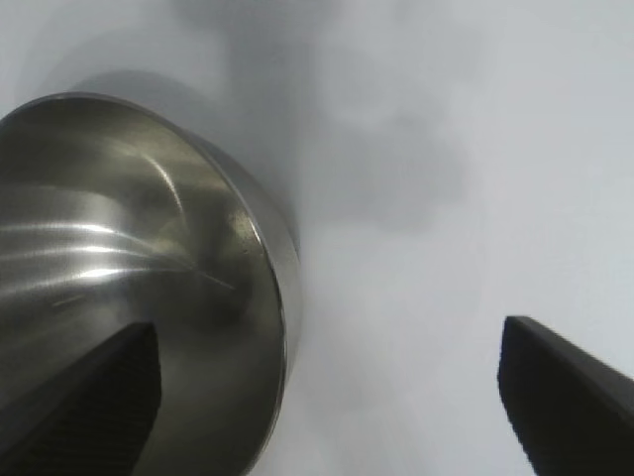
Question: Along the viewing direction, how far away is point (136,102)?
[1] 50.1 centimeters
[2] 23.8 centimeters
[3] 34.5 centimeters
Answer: 3

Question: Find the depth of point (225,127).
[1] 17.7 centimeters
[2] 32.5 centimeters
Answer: 2

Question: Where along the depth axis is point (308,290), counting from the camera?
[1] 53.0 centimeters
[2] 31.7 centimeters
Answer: 2

